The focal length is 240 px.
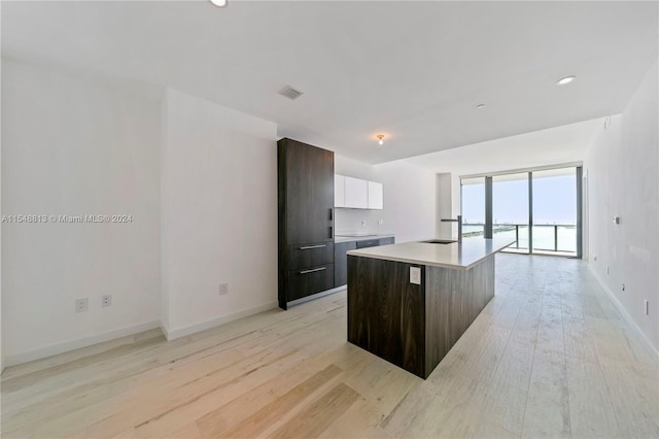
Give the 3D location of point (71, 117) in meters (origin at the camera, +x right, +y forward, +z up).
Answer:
(-2.34, 2.21, 0.92)

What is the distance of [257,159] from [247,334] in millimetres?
2034

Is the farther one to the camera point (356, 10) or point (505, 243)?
point (505, 243)

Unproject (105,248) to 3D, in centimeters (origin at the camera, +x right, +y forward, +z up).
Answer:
(-218, 237, -29)

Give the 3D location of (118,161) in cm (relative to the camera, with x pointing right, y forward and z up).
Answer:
(-211, 244, 58)

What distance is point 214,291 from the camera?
8.92 feet

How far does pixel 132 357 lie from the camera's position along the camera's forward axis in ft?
6.89

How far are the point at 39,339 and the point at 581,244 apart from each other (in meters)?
10.2

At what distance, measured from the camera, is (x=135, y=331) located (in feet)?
8.23

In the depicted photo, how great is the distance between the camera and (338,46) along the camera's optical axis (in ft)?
5.85

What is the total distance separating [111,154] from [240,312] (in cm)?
213

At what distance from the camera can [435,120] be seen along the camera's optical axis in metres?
3.12

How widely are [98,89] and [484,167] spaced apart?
814 centimetres

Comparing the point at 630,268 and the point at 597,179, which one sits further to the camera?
the point at 597,179

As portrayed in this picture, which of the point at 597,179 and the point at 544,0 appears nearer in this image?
the point at 544,0

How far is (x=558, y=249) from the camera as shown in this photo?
7078mm

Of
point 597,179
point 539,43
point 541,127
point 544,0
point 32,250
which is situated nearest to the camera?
point 544,0

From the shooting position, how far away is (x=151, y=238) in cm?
264

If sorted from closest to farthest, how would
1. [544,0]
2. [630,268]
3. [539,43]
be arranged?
[544,0] < [539,43] < [630,268]

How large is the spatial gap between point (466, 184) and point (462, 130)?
560 centimetres

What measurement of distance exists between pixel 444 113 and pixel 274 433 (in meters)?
3.37

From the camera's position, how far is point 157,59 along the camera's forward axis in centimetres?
194

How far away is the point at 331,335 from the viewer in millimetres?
2484
